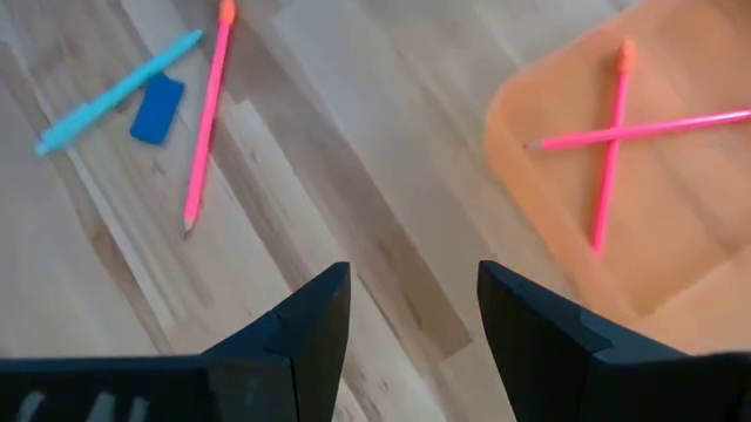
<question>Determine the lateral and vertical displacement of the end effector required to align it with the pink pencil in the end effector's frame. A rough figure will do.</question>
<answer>14 centimeters to the left and 2 centimeters up</answer>
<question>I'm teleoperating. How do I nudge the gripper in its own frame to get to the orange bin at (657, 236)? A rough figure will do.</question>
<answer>18 centimeters to the right, 5 centimeters down and 15 centimeters forward</answer>
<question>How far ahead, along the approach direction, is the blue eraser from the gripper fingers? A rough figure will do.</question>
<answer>19 centimeters</answer>
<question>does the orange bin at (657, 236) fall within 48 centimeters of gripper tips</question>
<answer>yep</answer>
